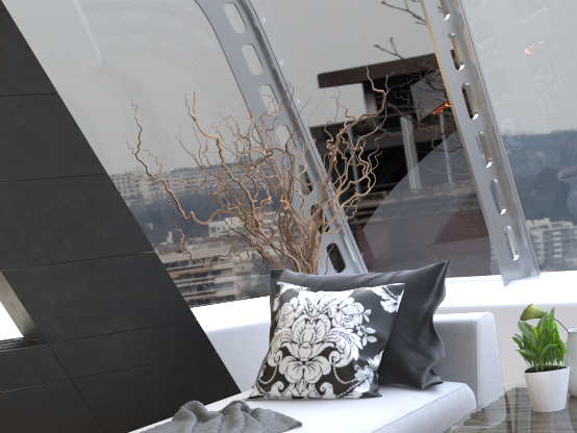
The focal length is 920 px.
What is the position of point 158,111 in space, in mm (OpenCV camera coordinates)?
(-838, -680, 6045)

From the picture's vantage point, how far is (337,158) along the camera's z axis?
20.7ft

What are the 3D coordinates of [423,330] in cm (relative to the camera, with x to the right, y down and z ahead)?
(60, 51, 407)

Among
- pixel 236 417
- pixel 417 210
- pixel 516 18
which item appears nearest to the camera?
pixel 236 417

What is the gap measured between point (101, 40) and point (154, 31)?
36cm

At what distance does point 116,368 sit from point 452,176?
7.67 ft

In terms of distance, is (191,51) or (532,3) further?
(191,51)

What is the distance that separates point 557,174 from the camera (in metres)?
5.22

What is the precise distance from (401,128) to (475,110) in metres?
0.62

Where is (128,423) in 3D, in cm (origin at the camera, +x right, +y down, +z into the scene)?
(-83, 108, 490)

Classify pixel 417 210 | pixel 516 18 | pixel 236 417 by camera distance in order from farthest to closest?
pixel 417 210
pixel 516 18
pixel 236 417

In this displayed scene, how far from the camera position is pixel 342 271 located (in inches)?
257

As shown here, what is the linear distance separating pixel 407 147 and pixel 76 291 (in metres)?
2.28

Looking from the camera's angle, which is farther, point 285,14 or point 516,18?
point 285,14

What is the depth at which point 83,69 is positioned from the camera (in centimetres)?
586

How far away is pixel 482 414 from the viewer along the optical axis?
11.2ft

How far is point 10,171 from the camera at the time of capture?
4.73 metres

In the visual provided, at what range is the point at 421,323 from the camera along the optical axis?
4.09m

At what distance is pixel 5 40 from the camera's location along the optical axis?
4.76 meters

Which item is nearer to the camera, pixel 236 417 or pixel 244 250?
pixel 236 417

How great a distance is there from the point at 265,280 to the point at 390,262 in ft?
2.84

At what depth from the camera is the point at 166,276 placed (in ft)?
16.5

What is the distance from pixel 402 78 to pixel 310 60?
73 cm
